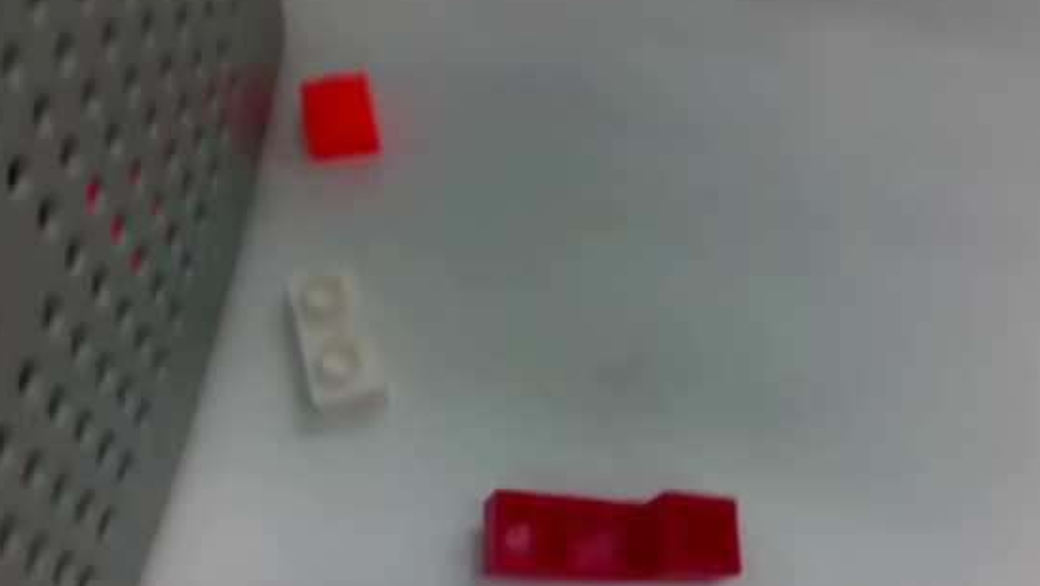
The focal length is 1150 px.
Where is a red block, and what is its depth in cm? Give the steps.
Pixel: (339, 111)
Edge pixels: (331, 76), (345, 157)
Span in the image = sqrt((345 - 331)^2 + (157 - 76)^2) = 82 px
Physical span: about 1.8 cm
Depth = focal length * physical span / span in the image = 1150 * 1.8 / 82 = 25.2 cm
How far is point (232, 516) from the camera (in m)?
0.24
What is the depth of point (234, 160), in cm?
23.8
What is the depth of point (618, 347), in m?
0.25
